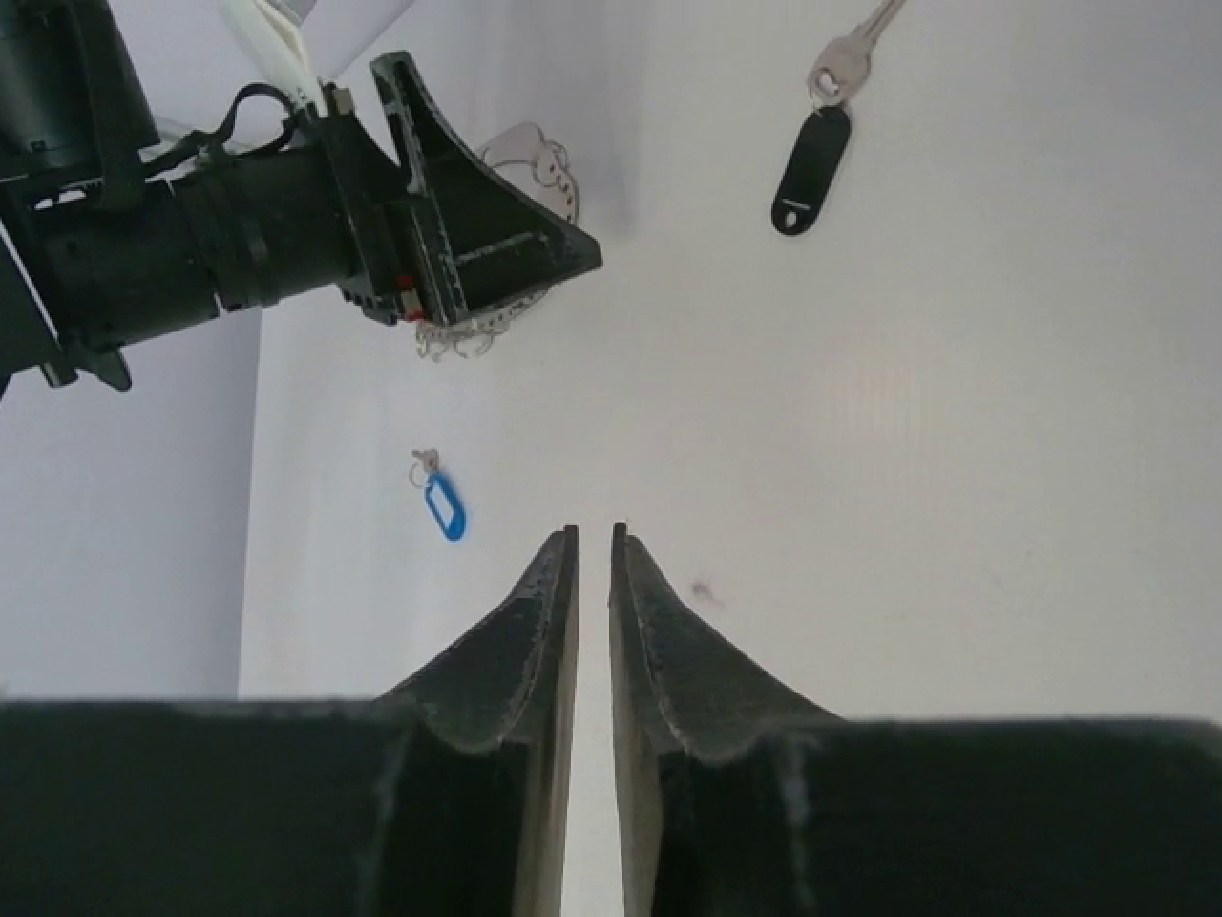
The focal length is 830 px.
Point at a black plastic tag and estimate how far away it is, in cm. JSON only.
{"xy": [827, 128], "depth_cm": 30.6}
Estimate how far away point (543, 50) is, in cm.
45.7
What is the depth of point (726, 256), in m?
0.34
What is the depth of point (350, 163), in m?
0.32
